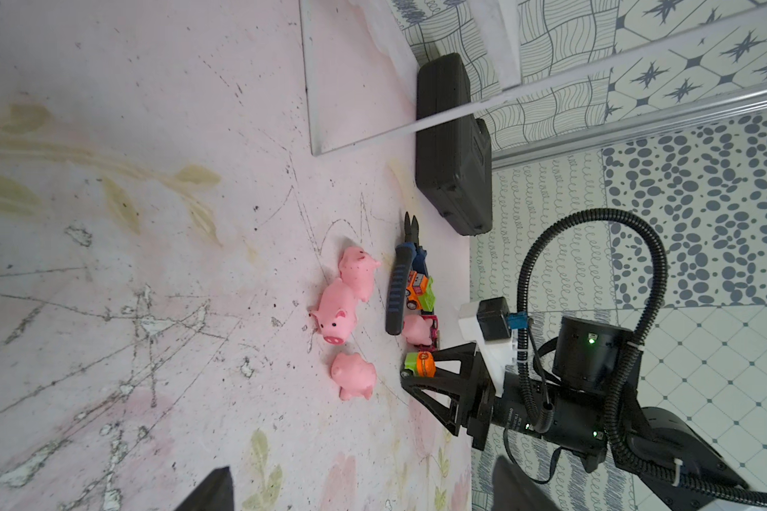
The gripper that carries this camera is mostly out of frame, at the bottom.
[request] Compute the distance along the gripper's forward axis from the finger tips to the orange mixer car located at (419, 363). Use cm.
[reply] Roughly 26.7 cm ahead of the tips.
[request] In the approach direction, what's the distance between the fingertips and the blue-handled pliers located at (398, 291)? Use cm.
[reply] 29.0 cm more.
[request] Gripper aimed at the blue-handled pliers located at (398, 291), within 4 cm?
[reply] nope
[request] Which way should the end effector shift to line up with the orange mixer car located at (419, 363), left or right?
[reply] Right, that's it.
